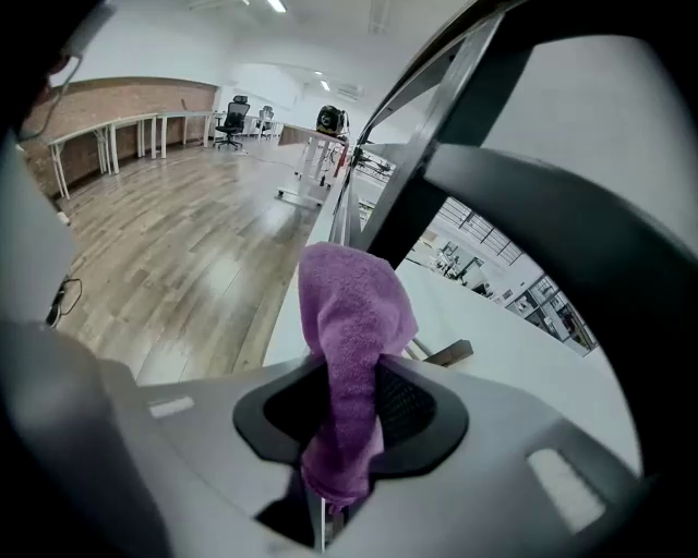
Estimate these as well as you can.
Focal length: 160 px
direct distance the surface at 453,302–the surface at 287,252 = 1.7 m
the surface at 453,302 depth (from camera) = 1.7 m
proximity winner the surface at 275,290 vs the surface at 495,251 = the surface at 275,290
